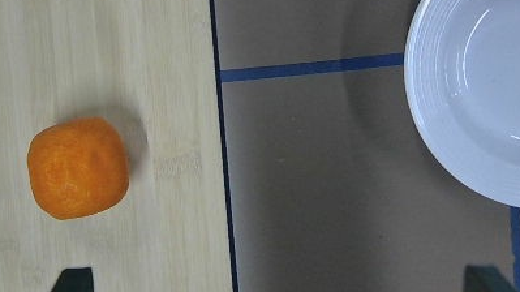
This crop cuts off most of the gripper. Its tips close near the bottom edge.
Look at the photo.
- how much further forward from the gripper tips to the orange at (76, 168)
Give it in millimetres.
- about 267 mm
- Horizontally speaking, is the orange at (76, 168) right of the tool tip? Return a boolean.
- false
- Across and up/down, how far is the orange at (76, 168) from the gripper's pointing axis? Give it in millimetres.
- 120 mm to the left, 44 mm down
